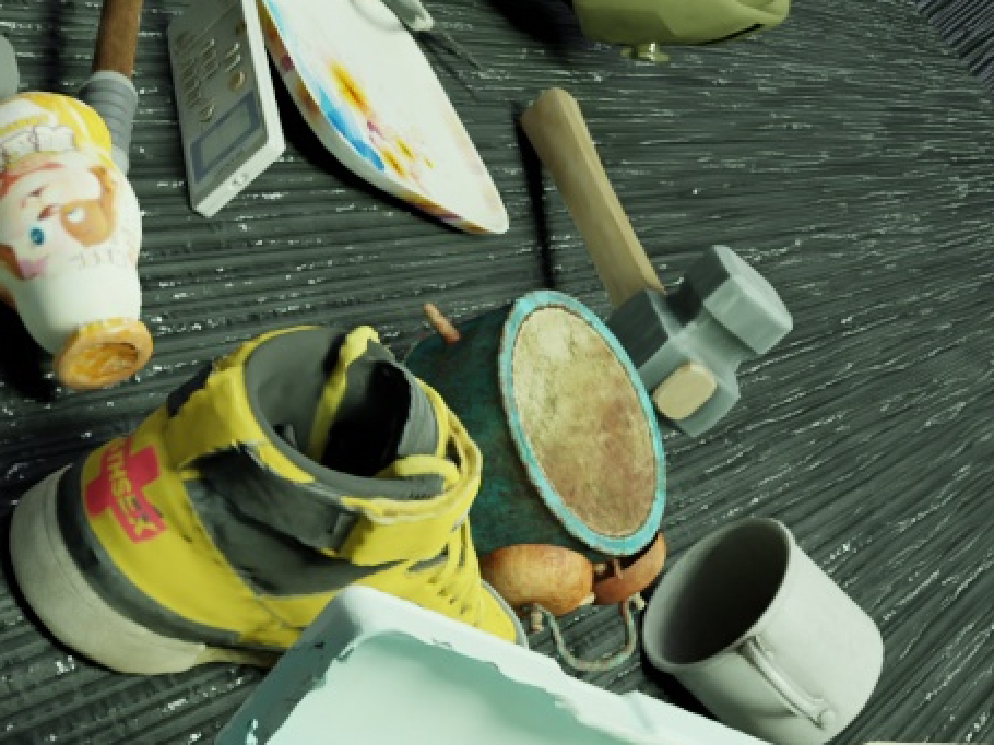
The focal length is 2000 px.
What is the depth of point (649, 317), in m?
1.075
